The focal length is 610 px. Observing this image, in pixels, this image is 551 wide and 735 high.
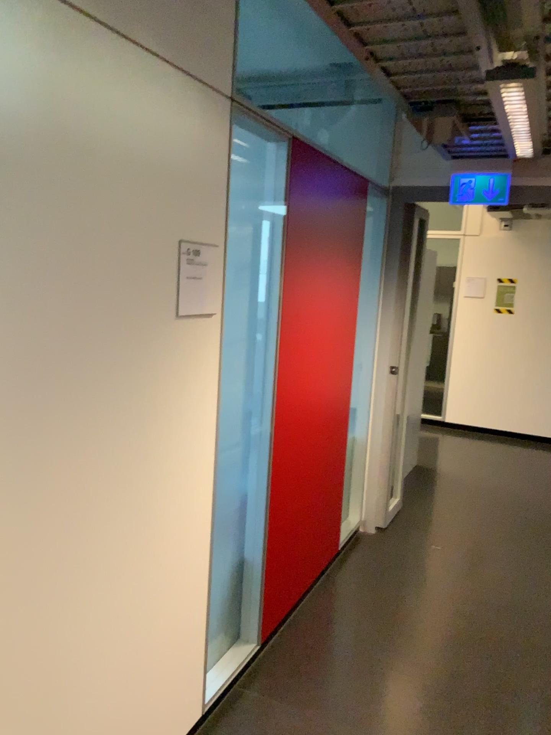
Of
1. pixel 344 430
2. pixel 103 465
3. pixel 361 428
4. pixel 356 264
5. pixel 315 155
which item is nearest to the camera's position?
pixel 103 465

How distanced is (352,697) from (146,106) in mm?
2220

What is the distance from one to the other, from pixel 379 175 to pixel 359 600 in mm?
2411

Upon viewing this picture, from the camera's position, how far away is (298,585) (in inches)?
118

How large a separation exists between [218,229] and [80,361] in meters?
0.68

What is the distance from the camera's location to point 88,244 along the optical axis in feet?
4.48

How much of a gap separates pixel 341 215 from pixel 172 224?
1.37 metres

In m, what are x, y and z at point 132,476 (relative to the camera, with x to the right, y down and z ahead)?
(-0.38, 0.31, 1.62)

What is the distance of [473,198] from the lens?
140 inches

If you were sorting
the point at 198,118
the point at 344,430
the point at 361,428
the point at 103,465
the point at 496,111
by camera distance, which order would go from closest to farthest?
1. the point at 103,465
2. the point at 198,118
3. the point at 496,111
4. the point at 344,430
5. the point at 361,428

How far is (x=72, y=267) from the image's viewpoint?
1324mm

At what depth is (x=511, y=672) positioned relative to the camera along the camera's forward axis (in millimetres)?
2629

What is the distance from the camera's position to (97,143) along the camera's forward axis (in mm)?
1359

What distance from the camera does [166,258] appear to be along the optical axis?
1.66 m

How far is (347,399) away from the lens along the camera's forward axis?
11.0 feet

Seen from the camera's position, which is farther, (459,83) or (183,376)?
(459,83)

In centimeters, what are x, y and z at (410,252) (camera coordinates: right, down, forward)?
(91, -71, 411)

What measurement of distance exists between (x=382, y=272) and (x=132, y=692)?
9.12 feet

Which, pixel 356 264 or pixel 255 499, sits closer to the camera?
pixel 255 499

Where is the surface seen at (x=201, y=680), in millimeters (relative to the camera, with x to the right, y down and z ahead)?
(-250, 1092, 2090)

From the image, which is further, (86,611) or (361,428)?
(361,428)

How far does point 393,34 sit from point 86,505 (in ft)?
4.99

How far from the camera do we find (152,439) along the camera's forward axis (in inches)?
66.5
